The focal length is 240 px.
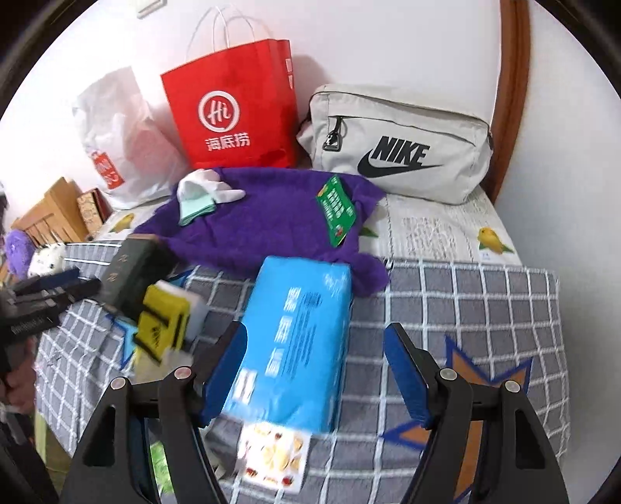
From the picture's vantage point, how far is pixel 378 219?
349 mm

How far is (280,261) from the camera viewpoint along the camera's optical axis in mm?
236

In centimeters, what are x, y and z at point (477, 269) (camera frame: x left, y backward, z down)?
(-20.9, -25.7, 0.7)

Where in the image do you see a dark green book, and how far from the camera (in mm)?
(131,267), 243 mm

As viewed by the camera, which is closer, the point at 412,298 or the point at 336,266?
the point at 336,266

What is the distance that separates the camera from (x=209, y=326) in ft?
0.838

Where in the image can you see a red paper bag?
(232, 108)

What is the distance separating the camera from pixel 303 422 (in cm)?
14.2

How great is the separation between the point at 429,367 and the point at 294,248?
0.853 ft

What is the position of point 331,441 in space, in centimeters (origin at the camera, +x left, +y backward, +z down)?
(-1.4, -16.9, 15.8)

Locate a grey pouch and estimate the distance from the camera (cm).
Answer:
(399, 143), 32.8 cm

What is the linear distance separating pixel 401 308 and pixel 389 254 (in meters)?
0.085

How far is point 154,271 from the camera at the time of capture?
0.276 m

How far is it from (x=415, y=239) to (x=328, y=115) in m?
0.253

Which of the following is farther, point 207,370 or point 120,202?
point 120,202

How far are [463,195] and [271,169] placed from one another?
0.351 metres

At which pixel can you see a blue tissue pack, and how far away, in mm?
(294, 341), 180 mm

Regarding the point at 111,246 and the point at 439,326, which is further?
the point at 111,246

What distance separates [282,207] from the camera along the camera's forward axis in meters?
0.377

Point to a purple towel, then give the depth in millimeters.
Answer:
(264,221), 360 millimeters

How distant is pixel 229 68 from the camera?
0.275m

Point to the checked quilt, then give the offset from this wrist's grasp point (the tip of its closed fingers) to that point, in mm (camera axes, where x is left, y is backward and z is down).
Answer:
(465, 302), offset (-177, -111, 10)

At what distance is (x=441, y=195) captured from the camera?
363 mm
